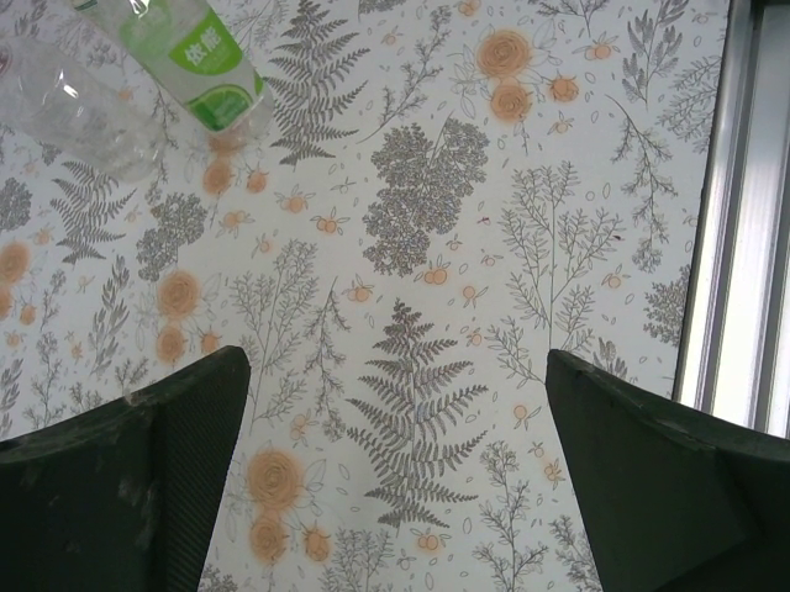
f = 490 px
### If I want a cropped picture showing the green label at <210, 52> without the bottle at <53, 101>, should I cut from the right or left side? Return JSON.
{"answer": "left"}

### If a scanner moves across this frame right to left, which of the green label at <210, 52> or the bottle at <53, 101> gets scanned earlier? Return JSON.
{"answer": "the green label"}

